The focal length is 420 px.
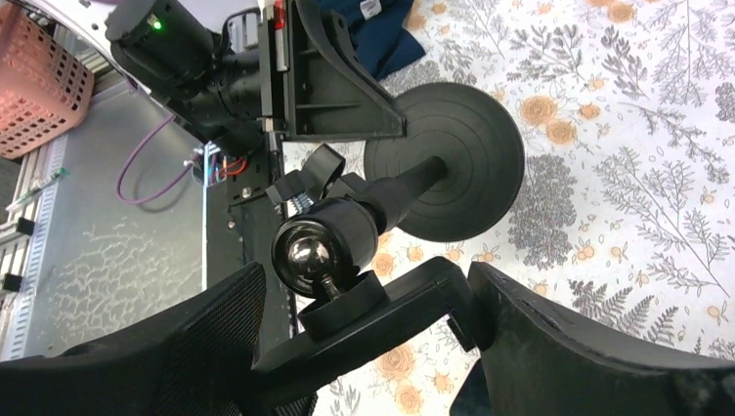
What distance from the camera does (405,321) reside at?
114 mm

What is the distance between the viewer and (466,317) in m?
0.119

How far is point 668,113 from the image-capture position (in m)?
0.439

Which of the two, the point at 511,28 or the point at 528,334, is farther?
the point at 511,28

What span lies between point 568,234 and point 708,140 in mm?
165

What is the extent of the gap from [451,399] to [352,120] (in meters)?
0.283

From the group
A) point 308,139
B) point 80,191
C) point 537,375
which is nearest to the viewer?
point 537,375

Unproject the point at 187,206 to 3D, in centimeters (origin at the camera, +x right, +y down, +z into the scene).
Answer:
(-27.1, -0.2, 63.6)

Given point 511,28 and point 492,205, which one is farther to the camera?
point 511,28

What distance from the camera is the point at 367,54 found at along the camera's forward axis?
58.2cm

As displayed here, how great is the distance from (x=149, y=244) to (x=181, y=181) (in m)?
0.108

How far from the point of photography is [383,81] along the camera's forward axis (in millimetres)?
599

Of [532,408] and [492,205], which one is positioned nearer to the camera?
[532,408]

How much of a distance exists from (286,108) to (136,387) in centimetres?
26.0

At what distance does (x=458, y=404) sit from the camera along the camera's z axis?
388 mm

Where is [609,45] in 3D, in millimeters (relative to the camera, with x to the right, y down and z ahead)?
(284, -191, 495)

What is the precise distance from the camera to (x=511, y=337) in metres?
0.107

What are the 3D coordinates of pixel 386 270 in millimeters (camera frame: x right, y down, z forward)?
(22, 72, 481)

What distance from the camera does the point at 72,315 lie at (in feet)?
2.078

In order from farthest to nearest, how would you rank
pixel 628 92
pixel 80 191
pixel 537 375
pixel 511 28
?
pixel 80 191 > pixel 511 28 > pixel 628 92 > pixel 537 375

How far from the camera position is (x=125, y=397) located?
0.065 metres

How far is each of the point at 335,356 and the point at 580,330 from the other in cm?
6.1
